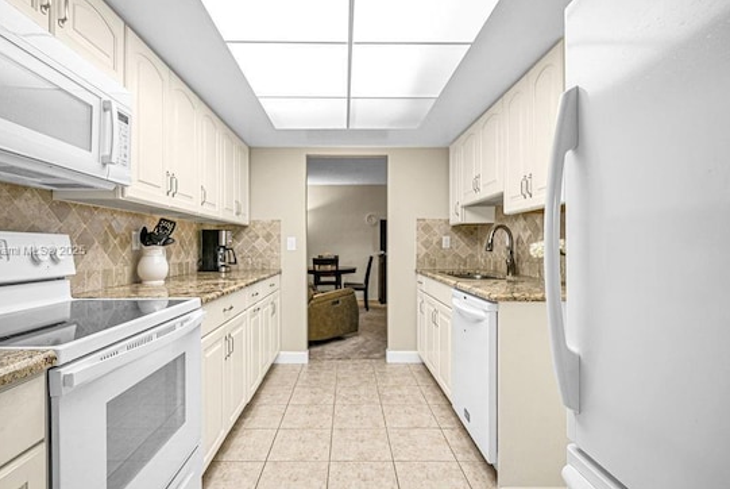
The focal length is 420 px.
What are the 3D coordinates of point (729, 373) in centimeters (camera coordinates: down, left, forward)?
(15, -43, 52)

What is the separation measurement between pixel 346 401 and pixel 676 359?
2627mm

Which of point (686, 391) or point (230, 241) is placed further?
point (230, 241)

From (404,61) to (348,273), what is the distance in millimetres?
5964

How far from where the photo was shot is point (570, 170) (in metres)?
0.86

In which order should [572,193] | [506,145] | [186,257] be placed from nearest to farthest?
[572,193]
[506,145]
[186,257]

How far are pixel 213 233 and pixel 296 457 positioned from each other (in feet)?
6.69

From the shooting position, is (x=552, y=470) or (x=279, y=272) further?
(x=279, y=272)

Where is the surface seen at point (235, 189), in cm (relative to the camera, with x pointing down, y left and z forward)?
(-47, 112, 352)

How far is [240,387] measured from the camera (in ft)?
8.16

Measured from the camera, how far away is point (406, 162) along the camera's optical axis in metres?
4.17

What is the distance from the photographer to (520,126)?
249cm

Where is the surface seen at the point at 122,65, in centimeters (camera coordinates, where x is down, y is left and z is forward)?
(-75, 102, 170)

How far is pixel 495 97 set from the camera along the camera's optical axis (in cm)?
282

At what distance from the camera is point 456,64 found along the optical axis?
2.23m

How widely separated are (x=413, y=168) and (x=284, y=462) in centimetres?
294

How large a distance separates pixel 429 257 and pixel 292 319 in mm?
1493

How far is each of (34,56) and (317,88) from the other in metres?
1.62

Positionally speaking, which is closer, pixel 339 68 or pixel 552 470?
pixel 552 470

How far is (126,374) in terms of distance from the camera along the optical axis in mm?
1084

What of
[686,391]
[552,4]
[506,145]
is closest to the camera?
[686,391]

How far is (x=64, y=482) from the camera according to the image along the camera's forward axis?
2.71ft

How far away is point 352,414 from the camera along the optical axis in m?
2.74
